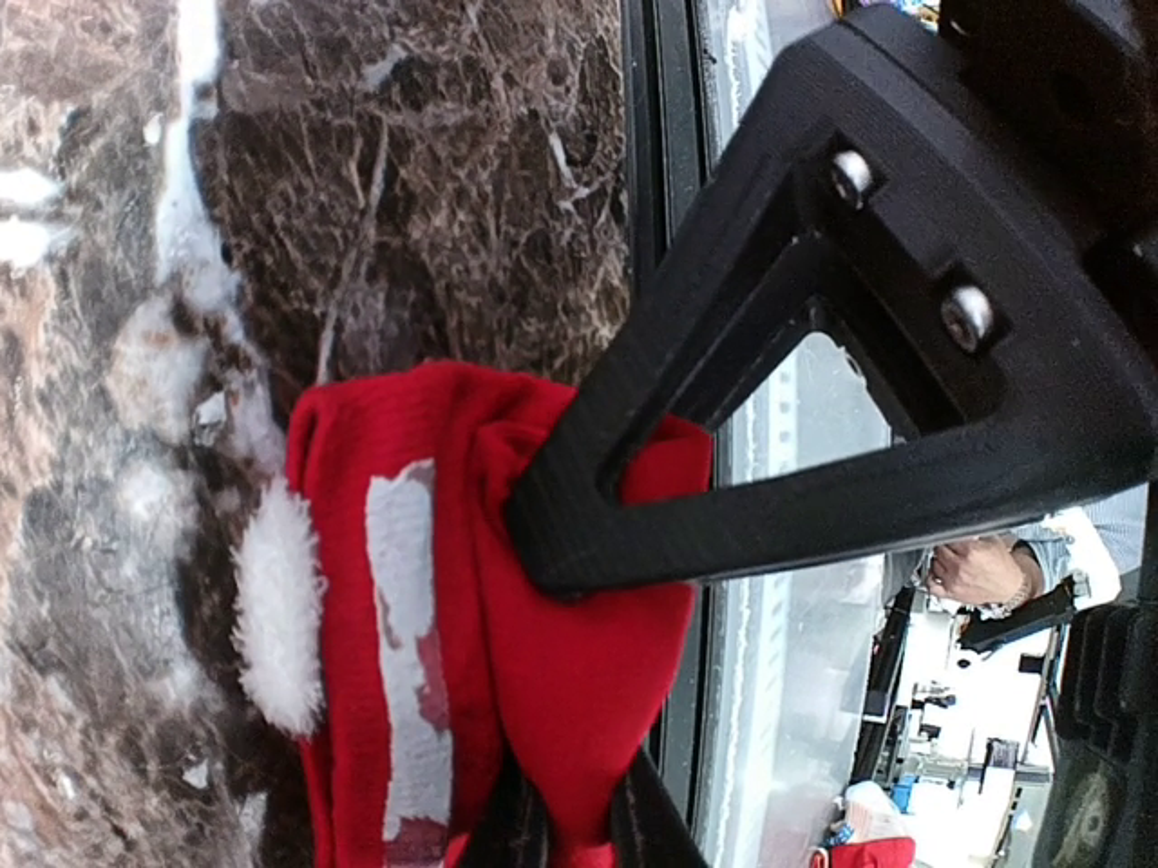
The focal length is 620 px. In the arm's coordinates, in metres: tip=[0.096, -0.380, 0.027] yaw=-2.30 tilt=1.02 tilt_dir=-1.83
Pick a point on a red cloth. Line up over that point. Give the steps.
Red cloth: at (561, 679)
Spot straight below the gripper: (505, 735)
Error right in the picture ≈ -0.015 m (measured in the arm's xy plane; from this camera angle, the point appears right of the landing spot)
Error up in the picture ≈ 0.021 m
Picture right, in the arm's axes = (cos(yaw), sin(yaw)) = (cos(-2.30), sin(-2.30)) = (-0.666, -0.746)
Picture up, in the arm's axes = (-sin(yaw), cos(yaw)) = (0.746, -0.666)
Move = error right * picture right + error up * picture up = -0.015 * (-0.666, -0.746) + 0.021 * (0.746, -0.666) = (0.026, -0.003) m
New position = tip + move = (0.096, -0.380) + (0.026, -0.003) = (0.122, -0.383) m
Length of the move = sqrt(0.026^2 + (-0.003)^2) = 0.026 m
Lined up before moving (within 0.02 m)? 0.026 >= 0.02, so no
